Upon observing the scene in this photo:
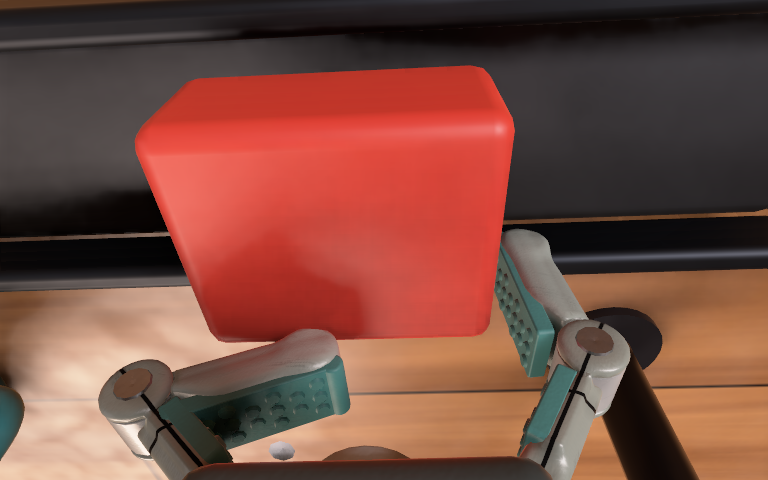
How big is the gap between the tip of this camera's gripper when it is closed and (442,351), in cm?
8.4

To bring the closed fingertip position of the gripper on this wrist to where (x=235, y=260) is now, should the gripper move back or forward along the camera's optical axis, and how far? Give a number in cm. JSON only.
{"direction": "back", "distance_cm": 3.6}

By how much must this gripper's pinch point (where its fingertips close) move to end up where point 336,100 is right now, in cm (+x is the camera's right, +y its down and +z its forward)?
(-0.9, -3.0, -4.5)

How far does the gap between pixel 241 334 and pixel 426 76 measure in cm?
6.3

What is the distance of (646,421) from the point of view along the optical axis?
15.1 centimetres

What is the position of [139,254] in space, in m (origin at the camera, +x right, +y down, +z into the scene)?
(-0.071, 0.004, 0.134)

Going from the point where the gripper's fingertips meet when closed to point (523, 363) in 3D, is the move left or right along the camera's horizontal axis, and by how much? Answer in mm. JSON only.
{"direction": "right", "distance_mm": 29}

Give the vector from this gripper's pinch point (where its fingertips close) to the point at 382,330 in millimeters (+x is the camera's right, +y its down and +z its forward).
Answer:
(-1, 11, -25)

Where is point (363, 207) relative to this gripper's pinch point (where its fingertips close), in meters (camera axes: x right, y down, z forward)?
(-0.004, -0.013, -0.044)

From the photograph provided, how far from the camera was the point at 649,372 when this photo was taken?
0.198m

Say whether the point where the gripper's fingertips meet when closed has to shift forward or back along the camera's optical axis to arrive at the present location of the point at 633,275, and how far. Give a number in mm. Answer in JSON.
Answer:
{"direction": "forward", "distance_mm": 45}

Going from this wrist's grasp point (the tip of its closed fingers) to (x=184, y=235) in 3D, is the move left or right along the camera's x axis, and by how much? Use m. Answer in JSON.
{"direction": "left", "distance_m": 0.035}

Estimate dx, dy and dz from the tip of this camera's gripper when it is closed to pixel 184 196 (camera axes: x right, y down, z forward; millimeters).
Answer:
(-33, -14, -45)

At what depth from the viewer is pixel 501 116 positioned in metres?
0.069

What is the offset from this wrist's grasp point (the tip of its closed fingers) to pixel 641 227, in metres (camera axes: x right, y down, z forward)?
(0.073, -0.011, 0.013)

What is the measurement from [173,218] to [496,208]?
54 mm

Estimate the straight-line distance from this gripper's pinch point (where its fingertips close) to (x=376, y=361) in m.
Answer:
0.088

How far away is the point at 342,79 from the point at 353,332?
1.94 inches

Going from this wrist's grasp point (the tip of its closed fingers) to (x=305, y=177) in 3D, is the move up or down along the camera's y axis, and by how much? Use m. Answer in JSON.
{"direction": "up", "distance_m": 0.017}

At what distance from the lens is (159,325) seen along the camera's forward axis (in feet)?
0.601
